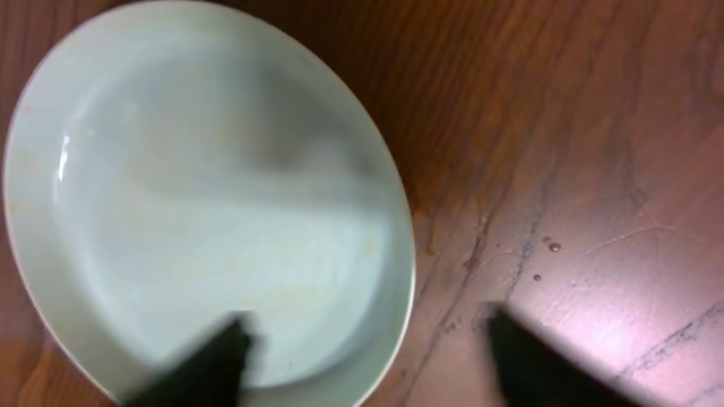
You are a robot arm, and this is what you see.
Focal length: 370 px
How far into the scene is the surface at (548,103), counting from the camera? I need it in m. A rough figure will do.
Around 0.12m.
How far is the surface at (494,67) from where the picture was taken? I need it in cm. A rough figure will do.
12cm, roughly.
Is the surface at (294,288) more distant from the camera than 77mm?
yes
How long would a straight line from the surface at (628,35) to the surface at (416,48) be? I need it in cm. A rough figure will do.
Estimated: 7cm.
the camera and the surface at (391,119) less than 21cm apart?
yes
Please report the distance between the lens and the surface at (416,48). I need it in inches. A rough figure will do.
I'd estimate 5in.
